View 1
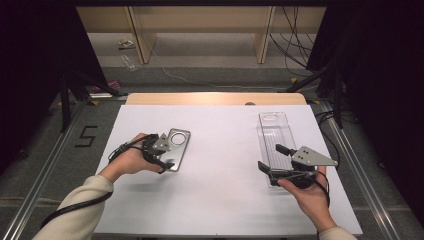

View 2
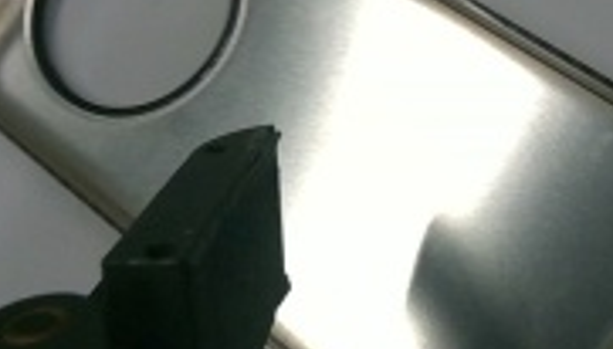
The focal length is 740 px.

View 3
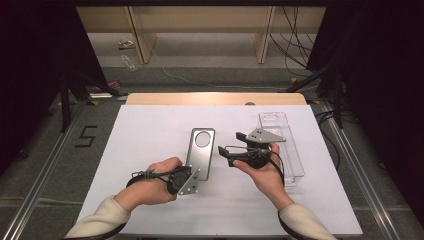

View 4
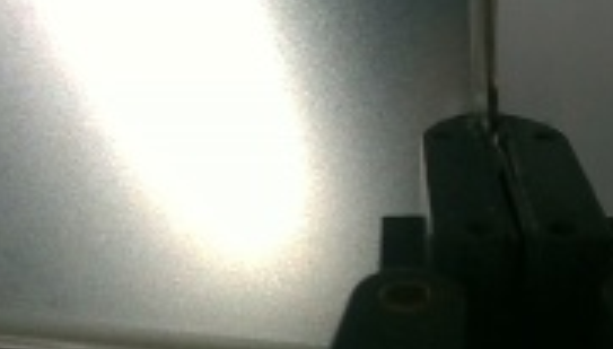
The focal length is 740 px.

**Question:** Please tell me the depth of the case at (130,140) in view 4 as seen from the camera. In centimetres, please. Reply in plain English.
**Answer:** 12 cm, roughly.

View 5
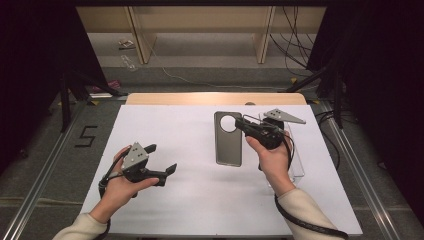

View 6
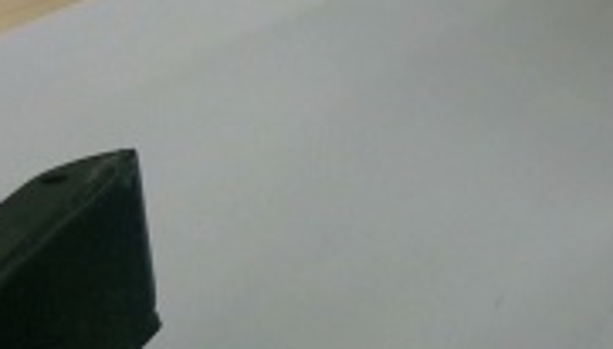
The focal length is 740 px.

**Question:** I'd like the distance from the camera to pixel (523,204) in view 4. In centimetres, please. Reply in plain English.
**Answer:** Around 8 cm.

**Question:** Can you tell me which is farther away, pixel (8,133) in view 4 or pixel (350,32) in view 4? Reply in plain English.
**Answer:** I think pixel (8,133) in view 4.

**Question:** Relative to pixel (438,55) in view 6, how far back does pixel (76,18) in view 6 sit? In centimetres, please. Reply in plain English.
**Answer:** My estimate is 6 cm.

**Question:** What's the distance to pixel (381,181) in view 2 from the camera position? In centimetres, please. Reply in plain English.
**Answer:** 15 cm, roughly.

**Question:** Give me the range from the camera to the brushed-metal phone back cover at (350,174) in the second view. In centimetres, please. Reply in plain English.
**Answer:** About 16 cm.

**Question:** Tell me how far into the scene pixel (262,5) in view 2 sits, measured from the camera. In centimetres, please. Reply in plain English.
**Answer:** About 17 cm from the camera.

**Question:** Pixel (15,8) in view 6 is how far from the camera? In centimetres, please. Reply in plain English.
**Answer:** The camera is 43 cm from pixel (15,8) in view 6.

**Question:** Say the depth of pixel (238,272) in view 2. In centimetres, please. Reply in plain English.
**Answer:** Looks like 8 cm.

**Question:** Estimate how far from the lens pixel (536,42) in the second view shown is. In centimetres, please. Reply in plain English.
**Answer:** Depth: 15 cm.

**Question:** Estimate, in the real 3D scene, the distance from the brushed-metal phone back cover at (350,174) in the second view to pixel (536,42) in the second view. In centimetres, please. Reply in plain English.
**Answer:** My estimate is 5 cm.

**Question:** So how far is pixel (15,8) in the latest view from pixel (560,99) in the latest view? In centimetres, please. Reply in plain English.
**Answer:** About 31 cm, straight-line.

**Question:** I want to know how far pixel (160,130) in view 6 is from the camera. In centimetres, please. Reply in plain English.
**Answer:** I'd estimate 31 cm.

